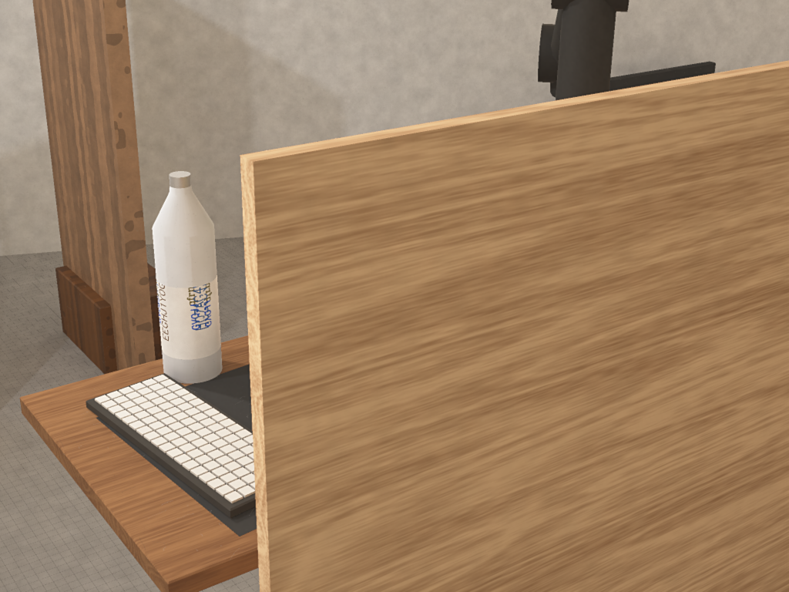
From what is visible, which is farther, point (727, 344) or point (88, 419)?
point (88, 419)

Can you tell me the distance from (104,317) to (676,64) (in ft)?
9.086

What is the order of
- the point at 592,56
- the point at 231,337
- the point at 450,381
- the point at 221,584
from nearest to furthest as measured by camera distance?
the point at 450,381 → the point at 592,56 → the point at 221,584 → the point at 231,337

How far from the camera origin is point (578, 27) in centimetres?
157.9

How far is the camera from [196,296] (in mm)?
1592

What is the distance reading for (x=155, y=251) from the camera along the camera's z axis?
158.4 centimetres

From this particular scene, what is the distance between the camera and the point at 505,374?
1037mm

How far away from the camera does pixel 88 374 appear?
11.392ft

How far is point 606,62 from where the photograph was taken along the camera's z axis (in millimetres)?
1596

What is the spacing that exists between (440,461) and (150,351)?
2421 millimetres

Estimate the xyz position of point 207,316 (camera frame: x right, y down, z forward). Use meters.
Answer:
(-0.274, 0.030, 1.615)

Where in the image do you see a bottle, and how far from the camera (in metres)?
(187, 285), 1.581 metres

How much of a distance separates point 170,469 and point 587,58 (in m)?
0.815

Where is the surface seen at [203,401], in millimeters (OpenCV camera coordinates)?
(-270, 150, 1559)

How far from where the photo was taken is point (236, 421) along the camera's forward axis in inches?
59.71

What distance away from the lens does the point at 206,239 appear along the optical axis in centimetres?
157.2

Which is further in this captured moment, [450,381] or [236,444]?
[236,444]

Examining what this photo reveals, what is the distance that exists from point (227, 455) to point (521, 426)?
502mm
